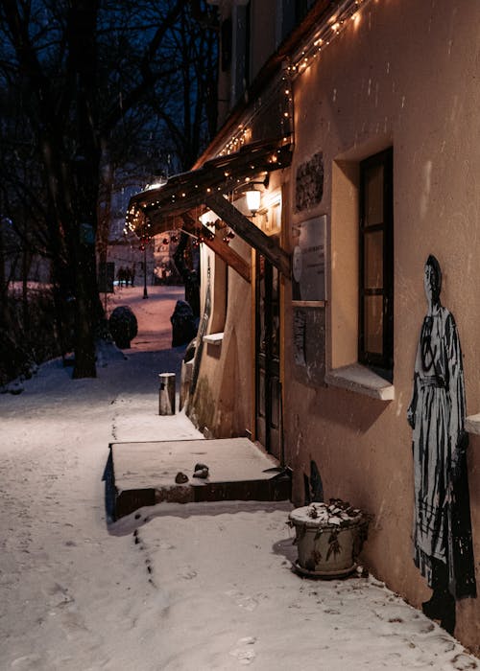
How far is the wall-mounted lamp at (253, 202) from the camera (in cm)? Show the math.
Opposite edges: (253, 188), (254, 216)
Physical size ≈ 31.5 cm
Size in pixels = √((254 − 253)² + (216 − 188)²) = 28 px
Focal length ≈ 790 px
Distance = focal length × physical size ÷ size in pixels = 790 × 31.5 ÷ 28 = 888.8 cm
